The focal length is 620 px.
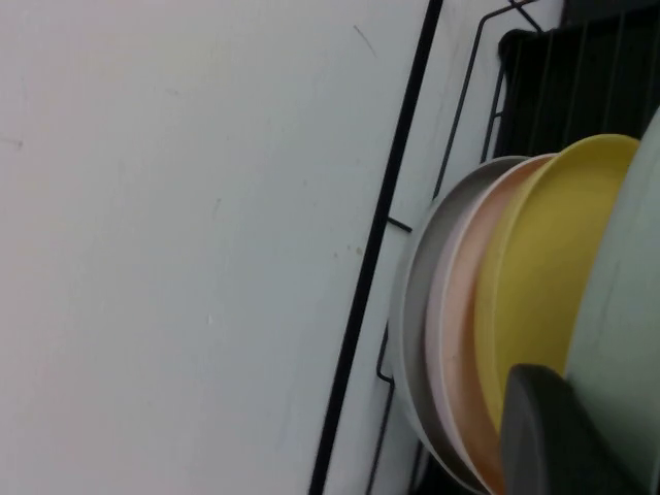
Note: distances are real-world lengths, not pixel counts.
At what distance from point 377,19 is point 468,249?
0.237 meters

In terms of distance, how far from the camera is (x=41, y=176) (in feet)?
1.087

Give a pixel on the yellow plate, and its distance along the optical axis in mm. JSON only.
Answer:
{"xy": [548, 269], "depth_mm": 340}

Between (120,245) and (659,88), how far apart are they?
389 millimetres

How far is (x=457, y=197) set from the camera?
0.348 m

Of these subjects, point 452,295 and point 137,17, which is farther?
point 137,17

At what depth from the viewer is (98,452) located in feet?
1.148

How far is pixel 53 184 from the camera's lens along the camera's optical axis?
1.099ft

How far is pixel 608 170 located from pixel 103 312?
0.954ft

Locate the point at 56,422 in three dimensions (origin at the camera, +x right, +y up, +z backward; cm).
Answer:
(-14.5, -8.9, -33.6)

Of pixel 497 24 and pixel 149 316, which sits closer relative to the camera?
pixel 149 316

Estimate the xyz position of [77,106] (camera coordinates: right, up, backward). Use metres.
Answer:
(-0.135, 0.082, -0.342)

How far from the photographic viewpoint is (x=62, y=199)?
1.107ft

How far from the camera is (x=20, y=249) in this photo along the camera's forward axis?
328mm

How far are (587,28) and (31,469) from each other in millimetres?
508

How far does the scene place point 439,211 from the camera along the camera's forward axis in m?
0.345

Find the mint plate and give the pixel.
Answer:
(627,310)

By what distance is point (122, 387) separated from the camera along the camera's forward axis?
0.357 m

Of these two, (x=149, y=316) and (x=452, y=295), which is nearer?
(x=452, y=295)
